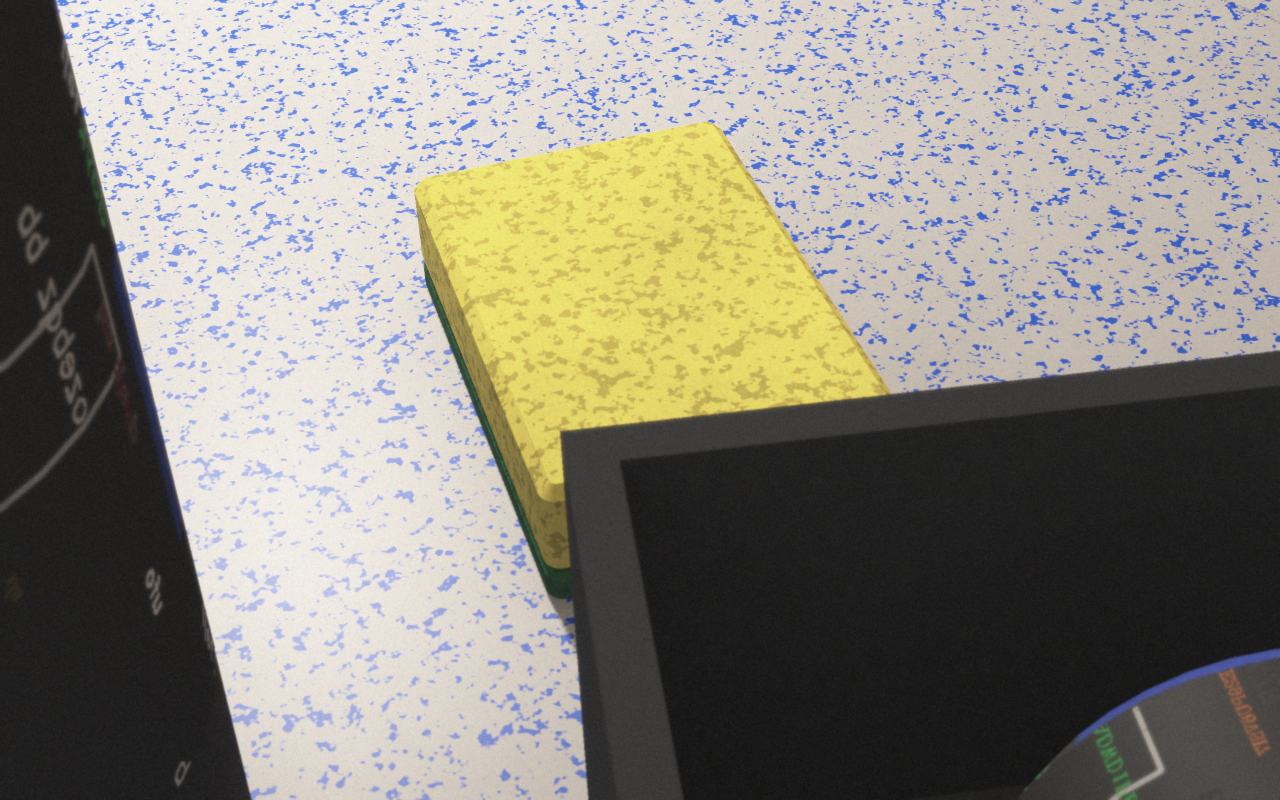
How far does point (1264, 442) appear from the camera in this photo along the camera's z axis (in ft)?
0.840

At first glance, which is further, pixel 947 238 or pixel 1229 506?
pixel 947 238

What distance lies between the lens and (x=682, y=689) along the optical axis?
271 millimetres

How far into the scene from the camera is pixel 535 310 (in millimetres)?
349

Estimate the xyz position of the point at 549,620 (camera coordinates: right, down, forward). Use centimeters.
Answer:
(-1.5, 3.6, 32.7)

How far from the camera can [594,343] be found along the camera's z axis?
0.341 m

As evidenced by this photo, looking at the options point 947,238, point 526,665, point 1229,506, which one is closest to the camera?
point 1229,506

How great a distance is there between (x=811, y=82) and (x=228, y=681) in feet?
0.661

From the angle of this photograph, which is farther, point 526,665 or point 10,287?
point 526,665

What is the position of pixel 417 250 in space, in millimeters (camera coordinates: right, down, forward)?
(-45, -30, 405)

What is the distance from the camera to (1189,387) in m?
0.250

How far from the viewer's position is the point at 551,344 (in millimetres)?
341

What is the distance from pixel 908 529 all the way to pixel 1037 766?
0.182ft

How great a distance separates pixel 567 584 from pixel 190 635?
0.087m

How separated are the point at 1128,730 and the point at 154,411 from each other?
118 millimetres

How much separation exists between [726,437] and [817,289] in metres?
0.109

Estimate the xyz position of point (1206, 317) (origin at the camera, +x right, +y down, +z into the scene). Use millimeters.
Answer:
(107, -16, 381)

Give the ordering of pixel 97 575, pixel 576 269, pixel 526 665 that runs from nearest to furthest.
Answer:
pixel 97 575
pixel 526 665
pixel 576 269

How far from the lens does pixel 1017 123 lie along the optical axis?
434 millimetres

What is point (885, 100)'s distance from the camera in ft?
1.451

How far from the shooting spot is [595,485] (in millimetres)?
240

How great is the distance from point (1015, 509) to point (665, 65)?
22.2cm
